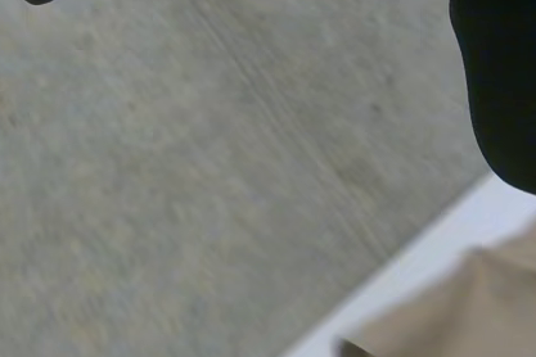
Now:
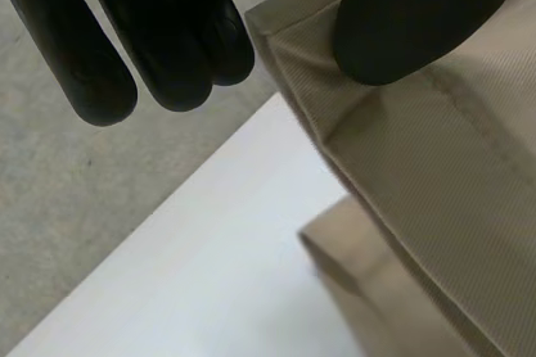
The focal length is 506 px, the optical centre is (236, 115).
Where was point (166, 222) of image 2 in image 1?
out of view
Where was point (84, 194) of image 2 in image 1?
[183, 347]
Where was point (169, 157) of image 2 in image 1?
[281, 312]
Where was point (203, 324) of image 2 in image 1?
out of view
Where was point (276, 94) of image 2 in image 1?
[411, 247]
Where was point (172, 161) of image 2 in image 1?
[285, 317]
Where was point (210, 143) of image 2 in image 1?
[330, 299]
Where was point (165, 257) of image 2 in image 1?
out of view
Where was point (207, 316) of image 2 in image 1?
out of view
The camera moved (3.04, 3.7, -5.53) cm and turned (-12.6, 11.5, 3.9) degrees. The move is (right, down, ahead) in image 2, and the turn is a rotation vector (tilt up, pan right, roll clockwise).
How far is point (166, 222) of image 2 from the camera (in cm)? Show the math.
Same point in image 1: out of view, so can't triangulate
Depth by eye ≈ 59.6 cm
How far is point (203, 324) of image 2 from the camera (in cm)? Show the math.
Same point in image 1: out of view, so can't triangulate
Depth by eye ≈ 43.6 cm
